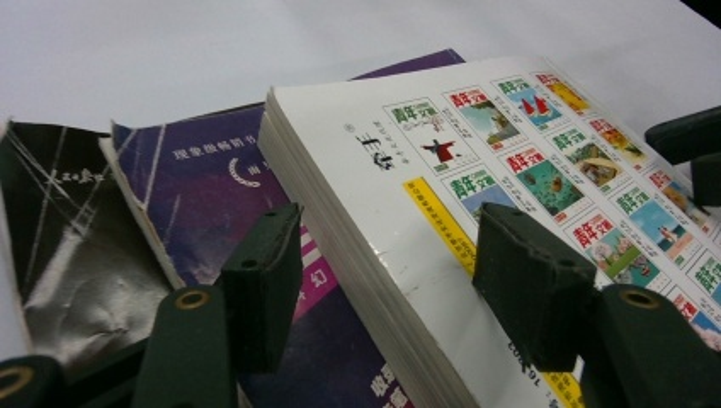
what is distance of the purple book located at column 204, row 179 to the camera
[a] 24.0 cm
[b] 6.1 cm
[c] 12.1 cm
c
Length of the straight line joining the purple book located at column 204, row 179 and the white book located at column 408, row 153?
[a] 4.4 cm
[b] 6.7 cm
b
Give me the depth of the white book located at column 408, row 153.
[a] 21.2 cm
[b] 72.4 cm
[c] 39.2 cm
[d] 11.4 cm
d
